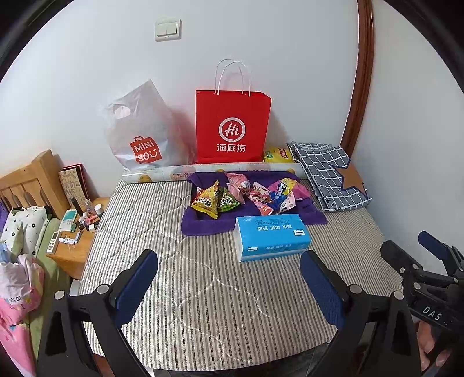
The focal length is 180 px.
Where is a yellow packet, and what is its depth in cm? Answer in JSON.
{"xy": [205, 203], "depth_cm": 42.7}
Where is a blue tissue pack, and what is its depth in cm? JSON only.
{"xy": [260, 237], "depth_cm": 34.7}
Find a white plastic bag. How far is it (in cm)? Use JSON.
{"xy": [142, 134], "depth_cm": 45.4}
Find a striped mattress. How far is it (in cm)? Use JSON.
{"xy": [210, 312], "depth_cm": 28.0}
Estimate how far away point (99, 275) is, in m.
0.295
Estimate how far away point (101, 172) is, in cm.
66.2
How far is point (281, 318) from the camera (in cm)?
27.4
